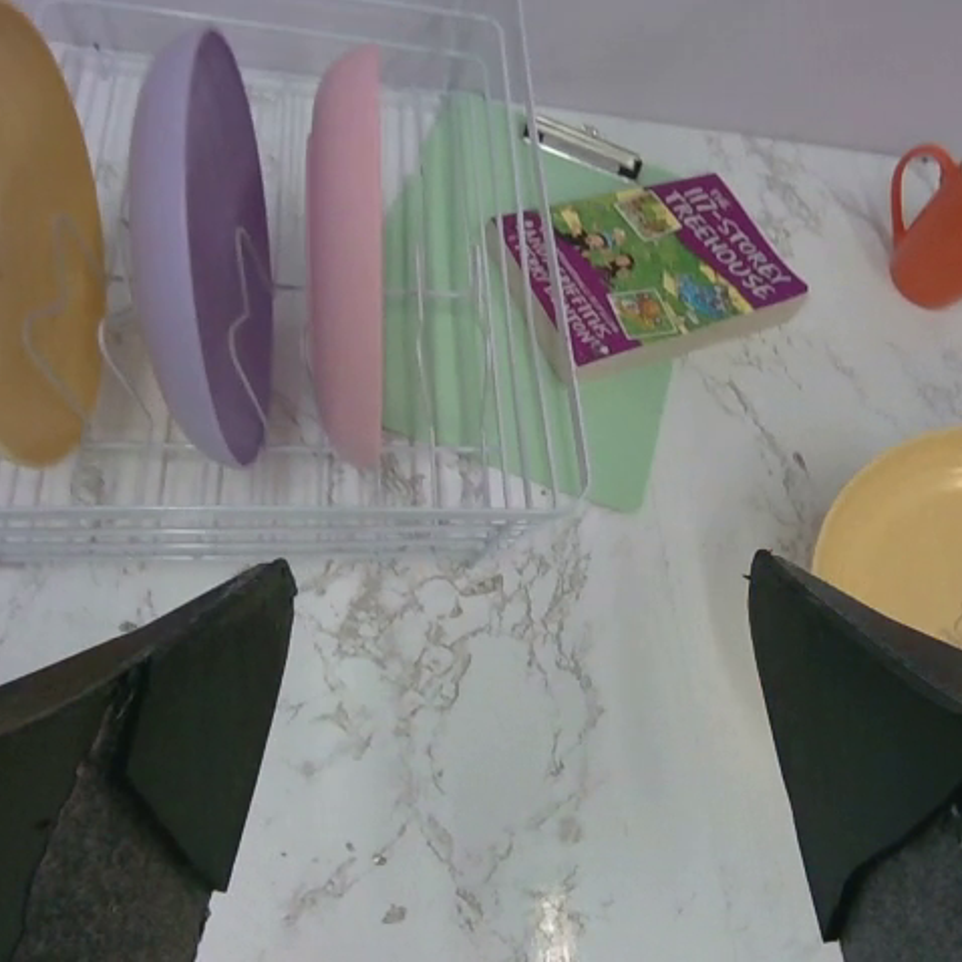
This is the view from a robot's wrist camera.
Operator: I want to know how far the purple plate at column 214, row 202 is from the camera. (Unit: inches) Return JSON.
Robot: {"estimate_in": 14.6}
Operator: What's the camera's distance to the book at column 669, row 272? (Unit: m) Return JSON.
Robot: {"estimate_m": 0.546}
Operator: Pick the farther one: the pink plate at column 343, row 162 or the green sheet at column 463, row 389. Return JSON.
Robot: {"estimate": "green sheet"}
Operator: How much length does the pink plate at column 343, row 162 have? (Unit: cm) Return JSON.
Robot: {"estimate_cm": 16.6}
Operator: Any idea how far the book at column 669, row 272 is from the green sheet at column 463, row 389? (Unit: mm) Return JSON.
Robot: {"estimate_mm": 170}
